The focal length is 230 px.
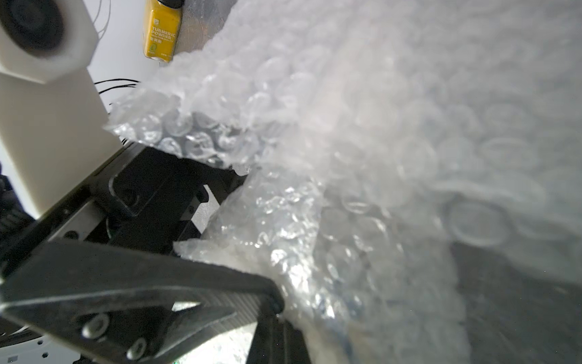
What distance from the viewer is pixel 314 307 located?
2.96 inches

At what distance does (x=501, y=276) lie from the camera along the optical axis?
7.9 cm

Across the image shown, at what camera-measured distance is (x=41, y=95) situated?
8.3cm

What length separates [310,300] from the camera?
2.99 inches

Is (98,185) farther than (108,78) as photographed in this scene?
No

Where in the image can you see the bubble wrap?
[345,231]

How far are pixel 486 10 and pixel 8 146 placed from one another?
15.7 centimetres

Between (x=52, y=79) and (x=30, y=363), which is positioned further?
(x=30, y=363)

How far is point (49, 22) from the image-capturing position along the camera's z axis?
0.232 feet

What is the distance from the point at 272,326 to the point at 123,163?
0.318 feet

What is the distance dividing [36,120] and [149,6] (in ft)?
1.088

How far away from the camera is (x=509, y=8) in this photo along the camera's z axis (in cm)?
6.5

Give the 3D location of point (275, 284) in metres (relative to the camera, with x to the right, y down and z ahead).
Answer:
(-0.006, 0.034, 0.080)

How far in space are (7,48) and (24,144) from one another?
0.105 ft

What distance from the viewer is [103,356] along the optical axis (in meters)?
0.089

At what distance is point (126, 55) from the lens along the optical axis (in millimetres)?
488

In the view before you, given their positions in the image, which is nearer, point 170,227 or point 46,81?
point 46,81

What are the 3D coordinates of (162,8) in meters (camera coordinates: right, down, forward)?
(-0.182, -0.227, 0.315)
